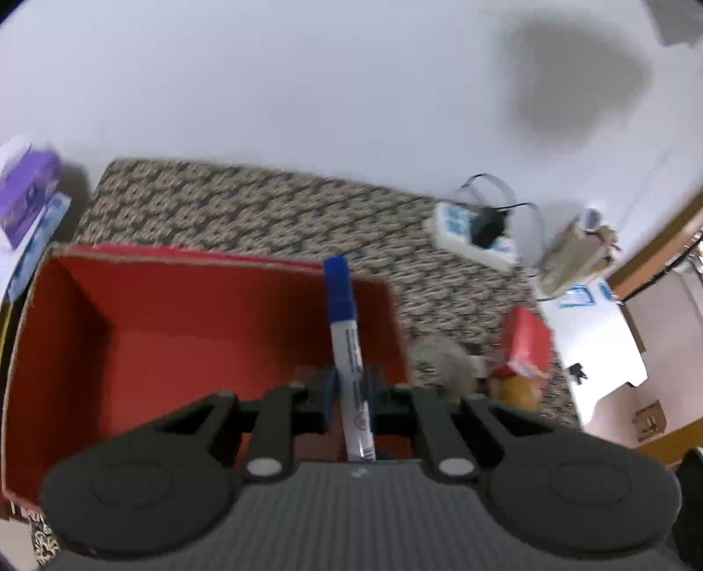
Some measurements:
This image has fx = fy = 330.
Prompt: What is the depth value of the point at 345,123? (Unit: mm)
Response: Looks like 452 mm.

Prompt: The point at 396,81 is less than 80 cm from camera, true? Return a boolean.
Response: True

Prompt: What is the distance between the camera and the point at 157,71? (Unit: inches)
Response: Maybe 12 in.

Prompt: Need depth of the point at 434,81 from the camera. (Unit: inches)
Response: Around 16 in.

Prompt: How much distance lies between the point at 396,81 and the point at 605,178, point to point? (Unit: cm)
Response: Looks like 63 cm.

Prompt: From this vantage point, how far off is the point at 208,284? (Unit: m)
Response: Looks like 0.23 m.

